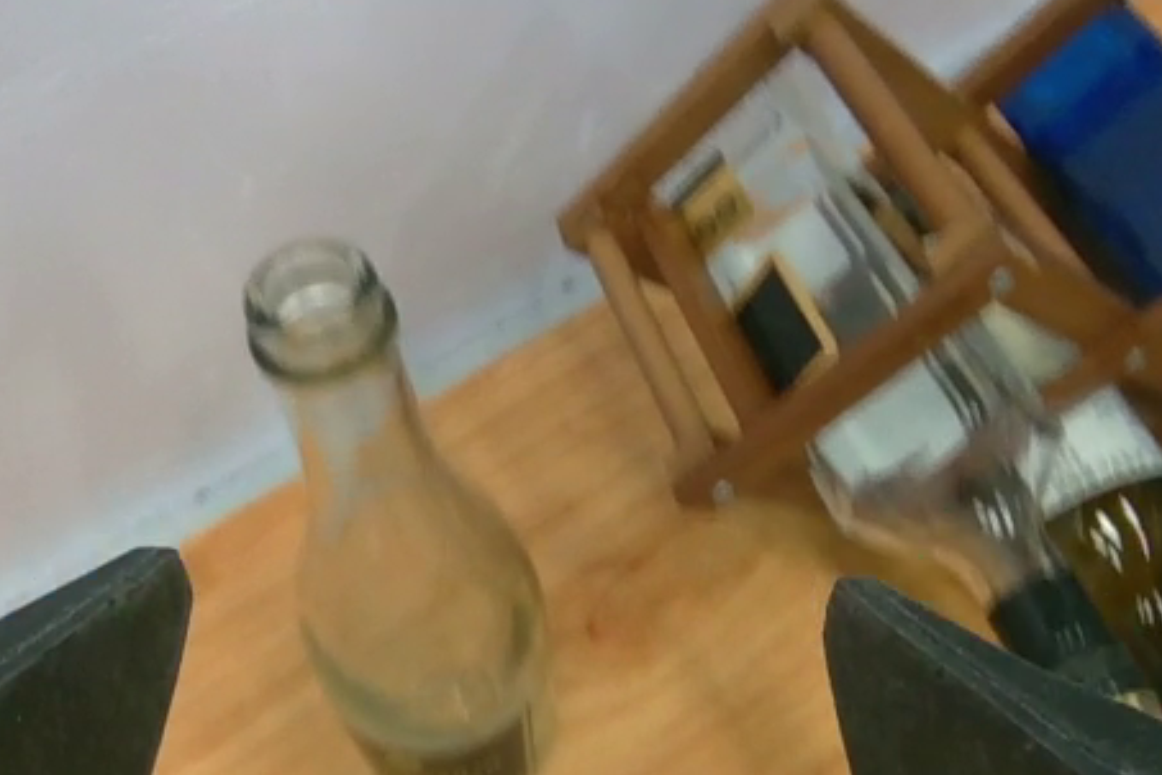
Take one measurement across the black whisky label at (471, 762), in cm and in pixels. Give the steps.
True size ≈ 5.8 cm
Edges: (377, 773), (535, 755)
Size in the image = sqrt((535 - 377)^2 + (773 - 755)^2) = 159 px
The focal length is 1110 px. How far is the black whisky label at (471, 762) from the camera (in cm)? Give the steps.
Distance = focal length * true size / size in the image = 1110 * 5.8 / 159 = 40.5 cm
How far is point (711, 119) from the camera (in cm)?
38.7
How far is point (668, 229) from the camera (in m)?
0.412
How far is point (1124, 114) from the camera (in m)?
0.425
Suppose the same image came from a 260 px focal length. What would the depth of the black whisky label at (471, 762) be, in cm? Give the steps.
Distance = focal length * true size / size in the image = 260 * 5.8 / 159 = 9.5 cm
